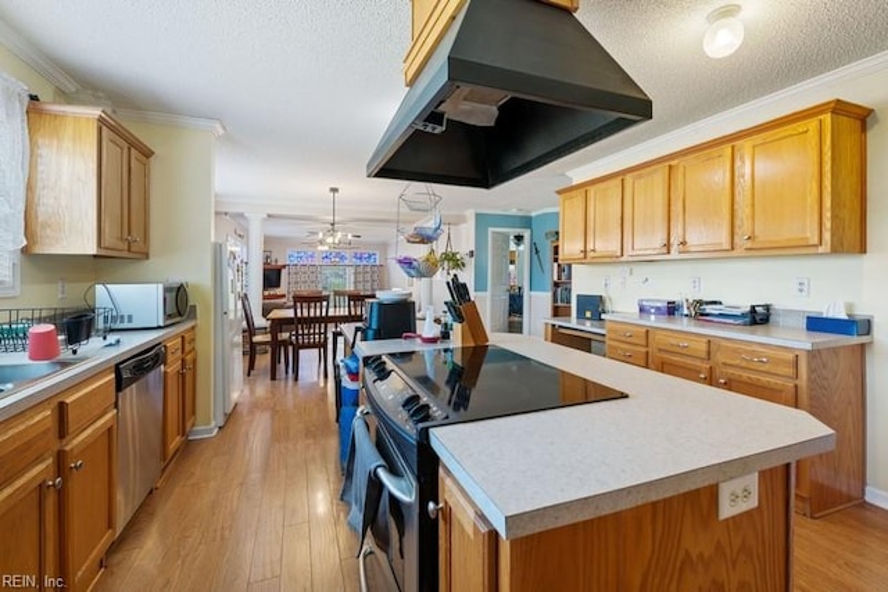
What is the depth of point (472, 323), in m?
1.925
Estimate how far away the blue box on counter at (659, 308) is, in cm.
323.2
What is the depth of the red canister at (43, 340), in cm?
152.5
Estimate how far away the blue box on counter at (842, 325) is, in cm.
212.9
